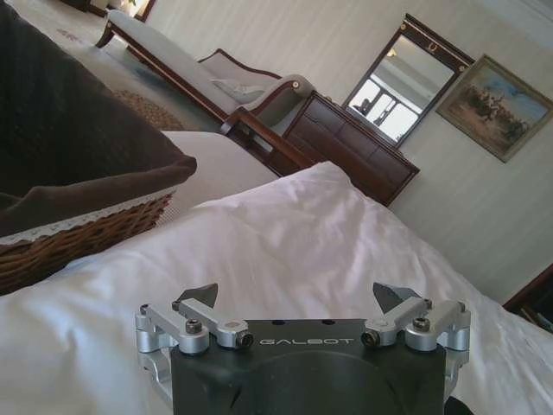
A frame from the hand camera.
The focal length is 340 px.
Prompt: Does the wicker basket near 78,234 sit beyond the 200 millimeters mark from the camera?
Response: yes

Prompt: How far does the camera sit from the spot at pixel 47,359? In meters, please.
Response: Approximately 0.190 meters.

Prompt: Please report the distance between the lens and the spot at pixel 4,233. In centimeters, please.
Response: I'd estimate 24.2 centimeters.

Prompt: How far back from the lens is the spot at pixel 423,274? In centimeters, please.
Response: Depth: 95.5 centimeters.

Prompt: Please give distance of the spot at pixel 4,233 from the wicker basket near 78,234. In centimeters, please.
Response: Somewhere around 8.8 centimeters.

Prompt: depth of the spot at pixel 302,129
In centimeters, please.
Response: Its depth is about 302.9 centimeters.

